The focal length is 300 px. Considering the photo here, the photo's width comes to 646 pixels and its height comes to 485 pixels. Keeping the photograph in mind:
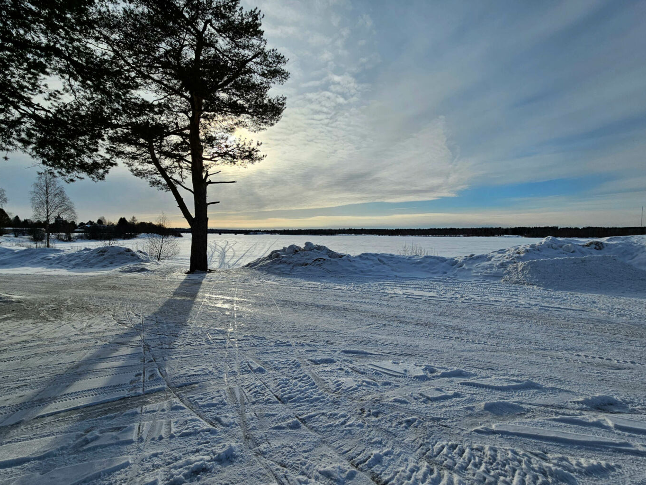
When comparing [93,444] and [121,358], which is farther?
[121,358]

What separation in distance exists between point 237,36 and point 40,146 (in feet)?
23.7

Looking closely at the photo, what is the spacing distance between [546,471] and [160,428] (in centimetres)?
262

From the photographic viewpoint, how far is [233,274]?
10.3 metres

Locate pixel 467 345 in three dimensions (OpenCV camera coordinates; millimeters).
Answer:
(1882, 1347, 3799)

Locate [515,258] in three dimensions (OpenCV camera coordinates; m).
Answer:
(6.32, 0.53, 9.57)

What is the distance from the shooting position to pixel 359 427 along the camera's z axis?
219cm

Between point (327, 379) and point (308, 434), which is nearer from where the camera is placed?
point (308, 434)

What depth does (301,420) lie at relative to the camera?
228 centimetres

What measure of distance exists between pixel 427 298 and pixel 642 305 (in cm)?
409

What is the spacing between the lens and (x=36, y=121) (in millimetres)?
4548

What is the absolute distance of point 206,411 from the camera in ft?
7.90

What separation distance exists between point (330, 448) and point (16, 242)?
53.9m

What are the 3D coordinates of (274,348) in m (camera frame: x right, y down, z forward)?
(-0.61, 1.34, 3.73)

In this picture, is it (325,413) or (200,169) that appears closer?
(325,413)

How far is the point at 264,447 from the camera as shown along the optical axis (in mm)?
1995

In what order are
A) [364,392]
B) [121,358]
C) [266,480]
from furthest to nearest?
[121,358]
[364,392]
[266,480]

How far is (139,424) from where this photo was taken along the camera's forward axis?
224 cm

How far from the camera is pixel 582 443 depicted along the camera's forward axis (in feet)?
6.70

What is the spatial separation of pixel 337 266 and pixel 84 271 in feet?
34.3

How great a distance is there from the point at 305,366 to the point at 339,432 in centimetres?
109

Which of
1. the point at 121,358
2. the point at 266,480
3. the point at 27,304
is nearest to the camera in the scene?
the point at 266,480

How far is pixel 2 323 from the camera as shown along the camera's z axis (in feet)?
15.8
